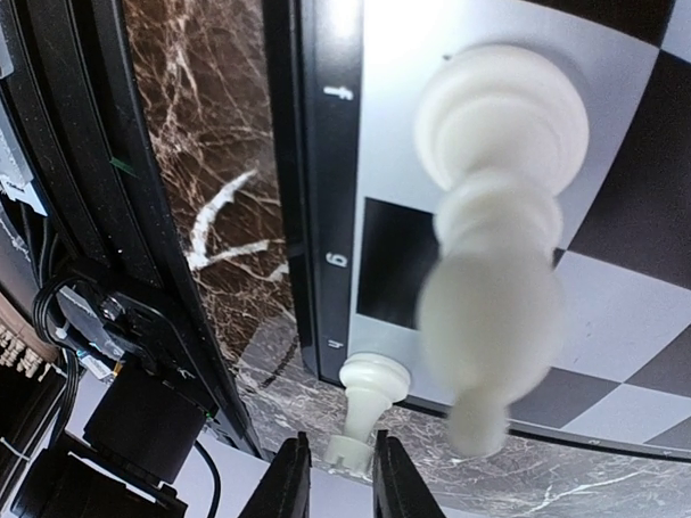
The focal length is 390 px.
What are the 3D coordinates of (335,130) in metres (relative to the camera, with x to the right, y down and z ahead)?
(-0.001, -0.017, 0.051)

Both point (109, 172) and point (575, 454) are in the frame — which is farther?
point (575, 454)

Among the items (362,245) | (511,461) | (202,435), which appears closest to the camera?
(362,245)

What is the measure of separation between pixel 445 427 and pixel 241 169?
0.442ft

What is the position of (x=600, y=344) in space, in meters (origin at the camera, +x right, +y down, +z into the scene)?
(0.049, 0.016, 0.063)

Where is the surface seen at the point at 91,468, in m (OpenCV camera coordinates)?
(-0.119, 0.099, 0.139)

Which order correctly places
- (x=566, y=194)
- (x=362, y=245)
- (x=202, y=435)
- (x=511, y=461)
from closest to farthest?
(x=566, y=194)
(x=362, y=245)
(x=511, y=461)
(x=202, y=435)

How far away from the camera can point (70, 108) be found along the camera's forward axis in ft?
0.290

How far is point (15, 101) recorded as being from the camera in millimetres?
93

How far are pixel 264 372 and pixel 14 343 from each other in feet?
1.821

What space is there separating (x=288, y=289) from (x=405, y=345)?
4.4cm

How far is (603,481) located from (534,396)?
0.497ft

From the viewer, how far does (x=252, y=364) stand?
173 mm

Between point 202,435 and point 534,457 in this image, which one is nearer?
point 534,457

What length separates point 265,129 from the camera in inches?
2.97

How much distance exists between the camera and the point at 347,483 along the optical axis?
14.69 inches

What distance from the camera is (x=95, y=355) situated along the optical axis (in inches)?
9.08

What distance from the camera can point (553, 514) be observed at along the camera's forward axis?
0.778 feet

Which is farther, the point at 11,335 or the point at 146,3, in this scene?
the point at 11,335

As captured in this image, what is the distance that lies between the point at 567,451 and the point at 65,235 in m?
0.249

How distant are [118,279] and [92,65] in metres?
0.109

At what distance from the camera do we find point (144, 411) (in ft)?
0.584

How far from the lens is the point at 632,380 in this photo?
0.221 feet
